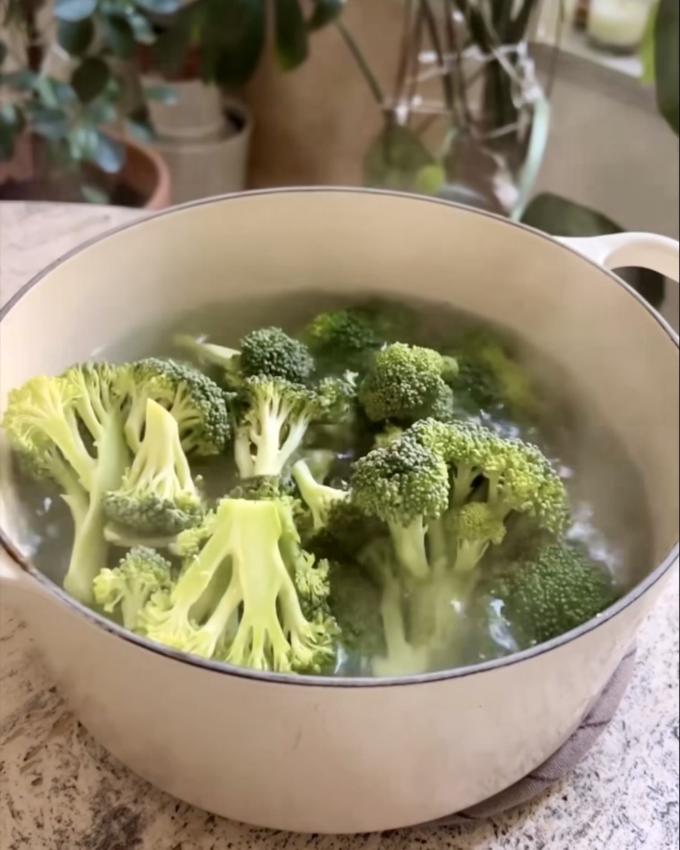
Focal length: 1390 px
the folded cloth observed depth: 0.507 metres
